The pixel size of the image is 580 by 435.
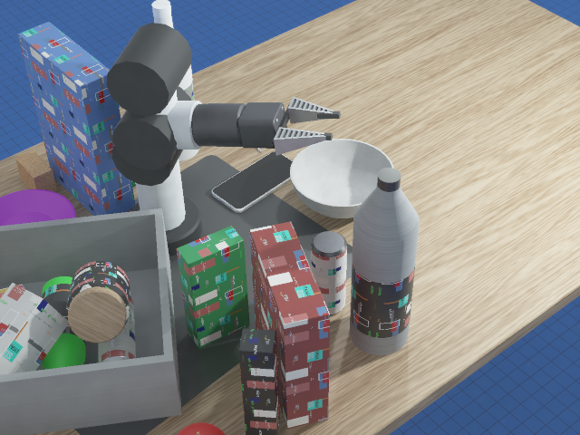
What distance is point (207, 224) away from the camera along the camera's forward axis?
165.4cm

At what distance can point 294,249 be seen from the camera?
1295 mm

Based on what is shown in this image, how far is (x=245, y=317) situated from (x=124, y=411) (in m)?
0.23

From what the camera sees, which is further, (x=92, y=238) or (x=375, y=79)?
(x=375, y=79)

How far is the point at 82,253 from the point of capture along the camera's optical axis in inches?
60.25

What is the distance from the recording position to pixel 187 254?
53.03 inches

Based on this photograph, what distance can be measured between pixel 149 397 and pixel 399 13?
1.14 m

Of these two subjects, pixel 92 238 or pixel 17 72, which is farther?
pixel 17 72

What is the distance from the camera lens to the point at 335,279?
144.5 cm

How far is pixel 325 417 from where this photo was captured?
1.36m

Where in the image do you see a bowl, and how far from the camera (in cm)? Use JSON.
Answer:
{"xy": [337, 175], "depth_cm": 172.3}

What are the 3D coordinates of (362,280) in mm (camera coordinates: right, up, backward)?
(100, -87, -1350)

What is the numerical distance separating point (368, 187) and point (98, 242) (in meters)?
0.48

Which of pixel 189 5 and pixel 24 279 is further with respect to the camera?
pixel 189 5

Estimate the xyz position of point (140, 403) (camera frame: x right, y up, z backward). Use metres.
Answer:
(-0.205, -0.254, -1.341)

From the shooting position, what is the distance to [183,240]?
1.59 m

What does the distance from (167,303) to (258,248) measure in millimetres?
165

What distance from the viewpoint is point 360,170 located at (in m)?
1.72
